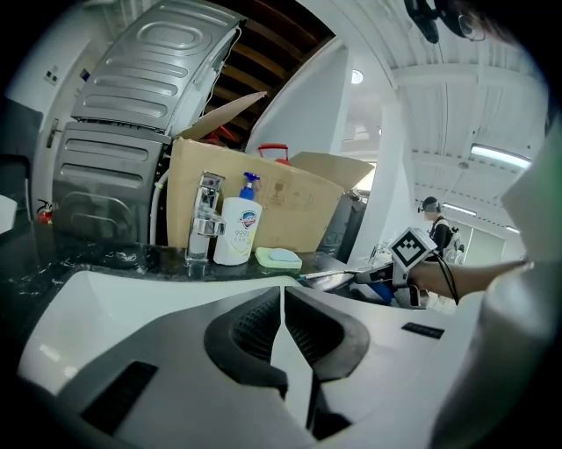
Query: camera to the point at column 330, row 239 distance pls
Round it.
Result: ~119 centimeters
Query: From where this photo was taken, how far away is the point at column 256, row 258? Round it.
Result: ~35 centimeters
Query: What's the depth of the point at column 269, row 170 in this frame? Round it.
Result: ~30 centimeters
